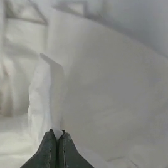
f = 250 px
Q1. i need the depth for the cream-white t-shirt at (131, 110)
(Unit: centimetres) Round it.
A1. about 28 centimetres

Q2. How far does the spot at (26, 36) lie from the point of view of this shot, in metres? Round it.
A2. about 0.30 metres

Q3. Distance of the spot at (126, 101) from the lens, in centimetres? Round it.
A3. about 28 centimetres

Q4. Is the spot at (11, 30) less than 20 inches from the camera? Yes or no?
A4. yes

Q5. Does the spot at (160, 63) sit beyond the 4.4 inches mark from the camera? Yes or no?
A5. yes

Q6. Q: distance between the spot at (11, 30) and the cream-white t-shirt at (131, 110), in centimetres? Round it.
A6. about 17 centimetres

